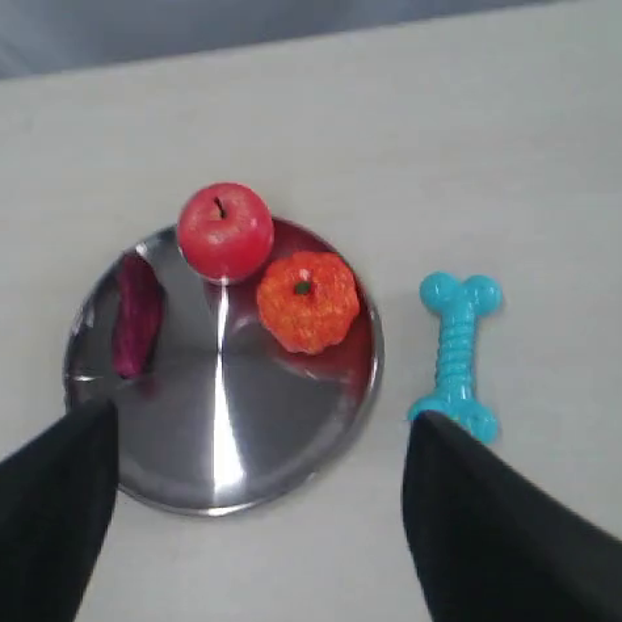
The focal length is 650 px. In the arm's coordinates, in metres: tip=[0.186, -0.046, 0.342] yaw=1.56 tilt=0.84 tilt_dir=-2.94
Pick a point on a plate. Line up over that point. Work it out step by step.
Plate: pixel (226, 446)
Where the gripper would land: (363, 575)
Gap right in the image ≈ -0.097 m
Gap up in the image ≈ 0.090 m
Image right, in the arm's axes = (cos(yaw), sin(yaw)) = (cos(1.56), sin(1.56)) = (0.011, 1.000)
Image up, in the arm's axes = (-sin(yaw), cos(yaw)) = (-1.000, 0.011)
Move = gap right × image right + gap up × image up = -0.097 × (0.011, 1.000) + 0.090 × (-1.000, 0.011) = (-0.091, -0.096) m
New position = tip + move = (0.186, -0.046) + (-0.091, -0.096) = (0.095, -0.142) m
Length of the move = √((-0.091)² + (-0.096)²) = 0.132 m
Already lined up (within 0.02 m)? 0.132 ≥ 0.02, so no
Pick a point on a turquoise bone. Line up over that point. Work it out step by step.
Turquoise bone: pixel (457, 354)
Where the gripper would land: (363, 575)
Gap right in the image ≈ 0.080 m
Gap up in the image ≈ 0.148 m
Image right, in the arm's axes = (cos(yaw), sin(yaw)) = (cos(1.56), sin(1.56)) = (0.011, 1.000)
Image up, in the arm's axes = (-sin(yaw), cos(yaw)) = (-1.000, 0.011)
Move = gap right × image right + gap up × image up = 0.080 × (0.011, 1.000) + 0.148 × (-1.000, 0.011) = (-0.147, 0.082) m
New position = tip + move = (0.186, -0.046) + (-0.147, 0.082) = (0.039, 0.036) m
Length of the move = √((-0.147)² + 0.082²) = 0.168 m
Already lined up (within 0.02 m)? 0.168 ≥ 0.02, so no
